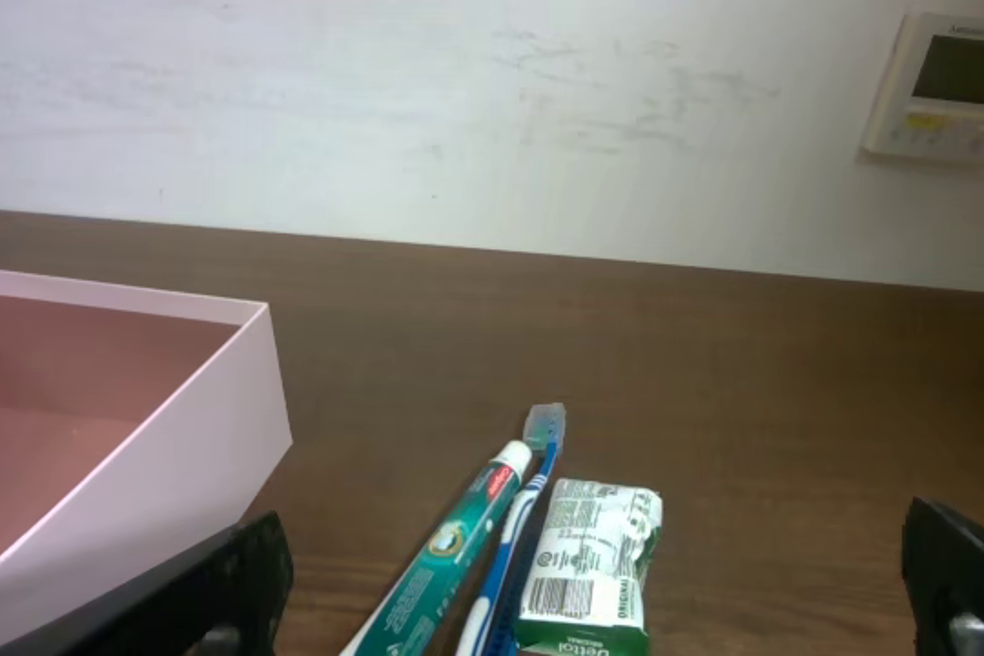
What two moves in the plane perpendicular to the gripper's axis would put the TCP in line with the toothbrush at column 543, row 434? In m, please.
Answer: Left by 0.019 m / down by 0.135 m
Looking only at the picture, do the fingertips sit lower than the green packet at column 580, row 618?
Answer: No
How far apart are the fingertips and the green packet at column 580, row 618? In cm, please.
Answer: 15.9 cm
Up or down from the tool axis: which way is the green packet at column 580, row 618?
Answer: Down
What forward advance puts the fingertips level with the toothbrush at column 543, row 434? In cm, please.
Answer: 22.4 cm
